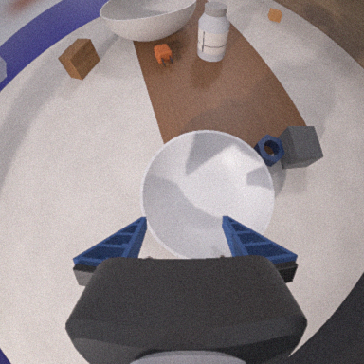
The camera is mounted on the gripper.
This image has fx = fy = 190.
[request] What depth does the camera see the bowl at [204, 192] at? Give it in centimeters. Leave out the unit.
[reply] 21.0
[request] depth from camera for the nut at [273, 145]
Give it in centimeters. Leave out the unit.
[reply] 21.5
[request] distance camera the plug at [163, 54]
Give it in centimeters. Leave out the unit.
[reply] 24.5
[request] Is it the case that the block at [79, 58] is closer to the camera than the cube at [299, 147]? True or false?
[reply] false
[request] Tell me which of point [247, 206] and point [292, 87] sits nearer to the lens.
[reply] point [247, 206]
